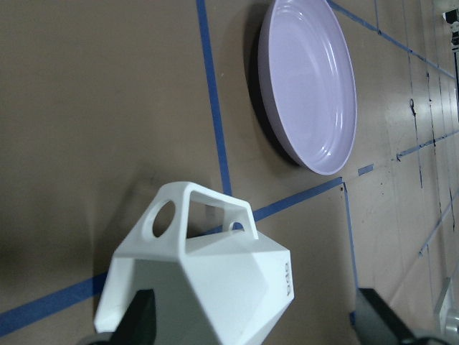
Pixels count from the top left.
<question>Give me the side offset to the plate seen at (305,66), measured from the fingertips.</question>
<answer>Right 71 millimetres</answer>
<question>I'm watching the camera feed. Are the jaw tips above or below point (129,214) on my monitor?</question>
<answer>Below</answer>
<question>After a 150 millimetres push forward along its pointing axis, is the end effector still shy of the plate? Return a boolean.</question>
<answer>True</answer>
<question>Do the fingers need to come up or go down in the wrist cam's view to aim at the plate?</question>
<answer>Up</answer>
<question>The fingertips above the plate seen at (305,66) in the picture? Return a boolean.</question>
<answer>False</answer>
